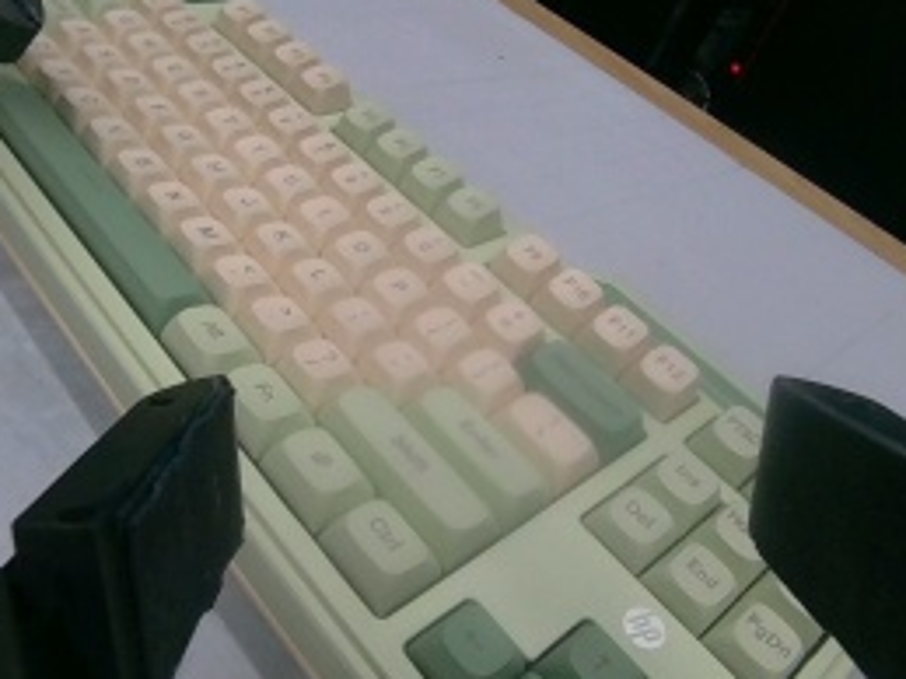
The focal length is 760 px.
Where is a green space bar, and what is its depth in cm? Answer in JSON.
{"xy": [141, 264], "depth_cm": 20.1}
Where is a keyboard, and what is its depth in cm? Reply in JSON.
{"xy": [564, 656], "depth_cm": 15.6}
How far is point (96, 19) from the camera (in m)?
0.289
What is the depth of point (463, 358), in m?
0.208
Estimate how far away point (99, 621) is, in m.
0.066
